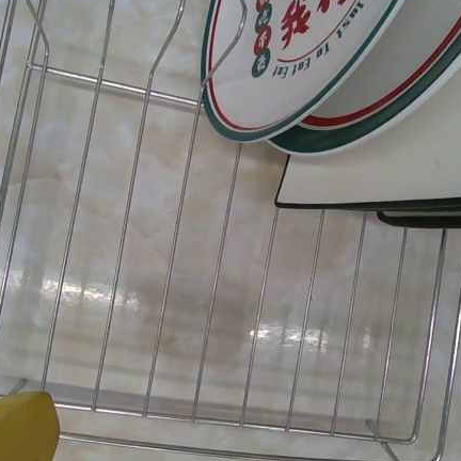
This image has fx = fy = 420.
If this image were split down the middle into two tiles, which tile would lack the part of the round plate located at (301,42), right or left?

left

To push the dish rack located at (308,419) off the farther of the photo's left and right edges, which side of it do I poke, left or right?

right

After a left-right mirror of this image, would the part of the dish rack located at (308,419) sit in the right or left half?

left

